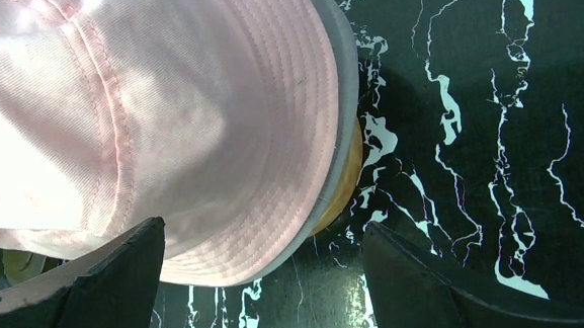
The side offset from the fingertips to the pink hat works out to 1.8 inches left.
The approach depth from the fingertips to the pink hat is about 1.8 inches.
